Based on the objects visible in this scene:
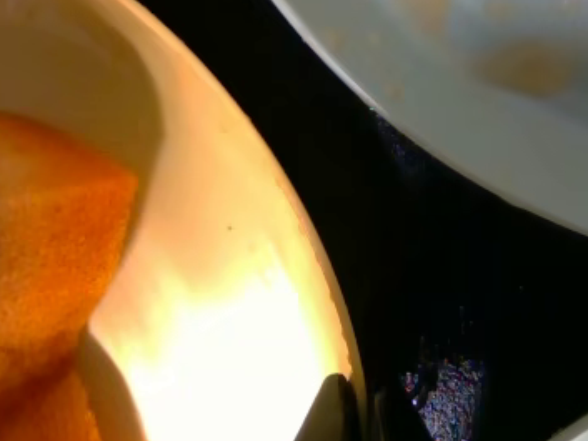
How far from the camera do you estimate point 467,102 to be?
3.28 inches

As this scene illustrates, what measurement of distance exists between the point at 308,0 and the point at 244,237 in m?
0.044

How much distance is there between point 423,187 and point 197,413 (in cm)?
6.7

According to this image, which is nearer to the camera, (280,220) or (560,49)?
(560,49)

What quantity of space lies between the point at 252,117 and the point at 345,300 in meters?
0.038

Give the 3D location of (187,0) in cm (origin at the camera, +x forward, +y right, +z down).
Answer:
(9.9, -1.9, -4.0)

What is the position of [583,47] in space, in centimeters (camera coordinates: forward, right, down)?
(7.7, 4.4, -2.6)

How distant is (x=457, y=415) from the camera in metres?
0.100

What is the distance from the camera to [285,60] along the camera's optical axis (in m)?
0.096

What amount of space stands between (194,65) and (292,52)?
0.68 inches

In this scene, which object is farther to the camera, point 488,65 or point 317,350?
point 317,350

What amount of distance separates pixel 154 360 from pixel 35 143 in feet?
0.161

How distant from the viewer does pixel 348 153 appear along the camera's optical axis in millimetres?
96

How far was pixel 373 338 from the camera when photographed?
3.98 inches

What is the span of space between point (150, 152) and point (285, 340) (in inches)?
1.74

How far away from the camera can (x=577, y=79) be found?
79 mm

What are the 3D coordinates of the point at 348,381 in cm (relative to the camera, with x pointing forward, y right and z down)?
(8.9, 0.9, 2.7)

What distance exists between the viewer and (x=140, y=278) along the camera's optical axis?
114mm

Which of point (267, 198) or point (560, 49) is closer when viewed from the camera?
point (560, 49)

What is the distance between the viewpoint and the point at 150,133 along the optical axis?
105 millimetres

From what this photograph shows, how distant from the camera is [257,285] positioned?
0.344 feet
